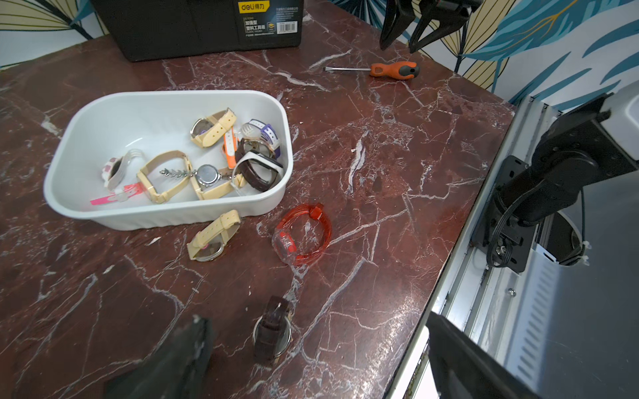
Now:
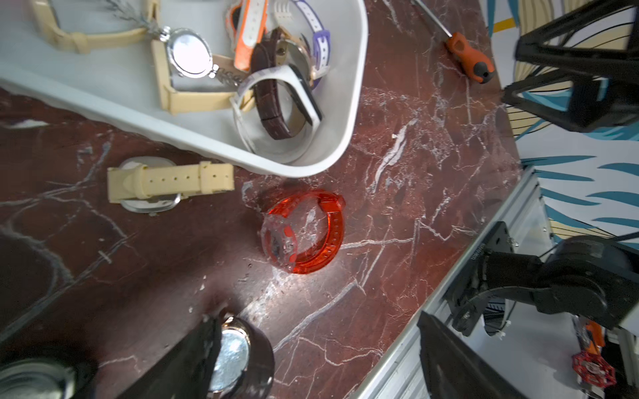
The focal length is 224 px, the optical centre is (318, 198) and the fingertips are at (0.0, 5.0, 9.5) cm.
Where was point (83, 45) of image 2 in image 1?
[166, 196]
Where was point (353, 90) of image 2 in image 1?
[286, 142]
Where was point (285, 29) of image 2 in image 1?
[247, 137]
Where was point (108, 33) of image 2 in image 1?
[174, 186]
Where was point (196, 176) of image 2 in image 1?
[219, 222]
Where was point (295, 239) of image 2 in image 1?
[298, 244]
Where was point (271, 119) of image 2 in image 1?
[253, 181]
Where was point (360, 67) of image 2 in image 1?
[286, 128]
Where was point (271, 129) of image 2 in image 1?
[257, 186]
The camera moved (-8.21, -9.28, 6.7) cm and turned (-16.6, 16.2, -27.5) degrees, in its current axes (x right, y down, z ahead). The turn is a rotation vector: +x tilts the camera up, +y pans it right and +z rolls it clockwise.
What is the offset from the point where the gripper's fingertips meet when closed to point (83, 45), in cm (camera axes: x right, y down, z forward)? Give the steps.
In image 1: (166, 196)
Lens distortion: small, but non-square pixels can throw off triangulation
Depth ≈ 12.8 cm
Right of the camera ≈ -13.5 cm
Down from the camera ≈ -8.3 cm
Offset = (right, down, depth) - fingertips = (-13.5, -8.3, 12.8) - (0.0, 5.0, 9.5) = (-13.5, -13.3, 3.3) cm
Would the fingertips close on that exact spot? no
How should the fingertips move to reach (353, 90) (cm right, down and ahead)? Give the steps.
In image 1: (286, 142)
Lens distortion: small
Corrected for the turn = (286, 142) rotated by (16.6, -16.2, 27.5) degrees = (264, 33)
Parallax in x = 264 - 353 = -89 px
Pixels from centre = 264 - 318 = -54 px
Depth = (focal length · move right - pixels from centre · move ahead) / parallax = (224 · (-8.21) - (-54) · 6.7) / (-89) = (-1839.04 - (-361.8)) / (-89) = -1477.24 / (-89) = 16.6 cm
Right of the camera ≈ 2.6 cm
Down from the camera ≈ -7.5 cm
Offset = (right, down, depth) - fingertips = (2.6, -7.5, 16.6) - (0.0, 5.0, 9.5) = (2.6, -12.5, 7.1) cm
Would the fingertips close on that exact spot? no
